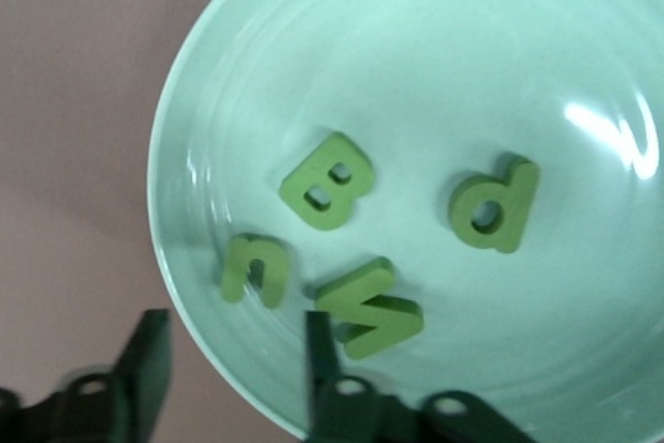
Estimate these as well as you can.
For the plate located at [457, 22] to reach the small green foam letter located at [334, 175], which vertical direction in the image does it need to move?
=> down
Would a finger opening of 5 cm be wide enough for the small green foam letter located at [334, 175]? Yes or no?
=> yes
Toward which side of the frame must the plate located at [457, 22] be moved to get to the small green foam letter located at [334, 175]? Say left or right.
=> left
